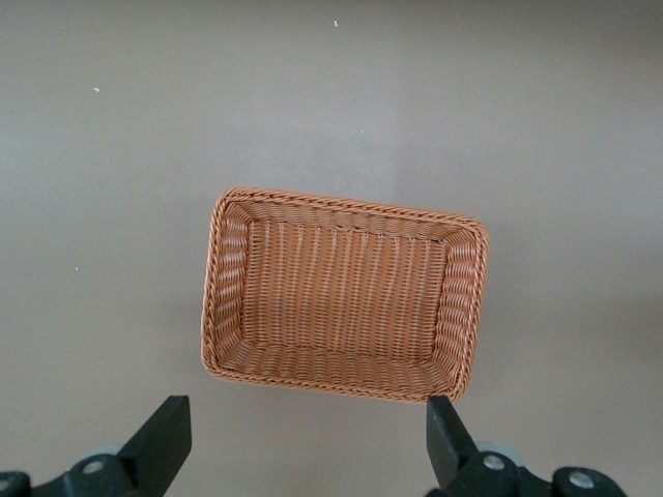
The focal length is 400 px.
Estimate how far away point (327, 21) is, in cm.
53.6
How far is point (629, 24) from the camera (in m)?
0.538
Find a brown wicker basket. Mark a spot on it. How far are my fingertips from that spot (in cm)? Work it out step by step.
Where the fingertips would meet: pixel (309, 404), depth ≈ 16.4 cm
Brown wicker basket: pixel (342, 295), depth ≈ 55.8 cm
Ahead = object depth − fingertip depth = 55.8 − 16.4 = 39.4 cm
Right of the fingertips ≈ 2.1 cm
Down from the fingertips ≈ -0.3 cm
Distance = √(ahead² + right² + down²) = √(39.4² + 2.1² + (-0.3)²) = 39.5 cm
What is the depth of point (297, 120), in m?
0.546
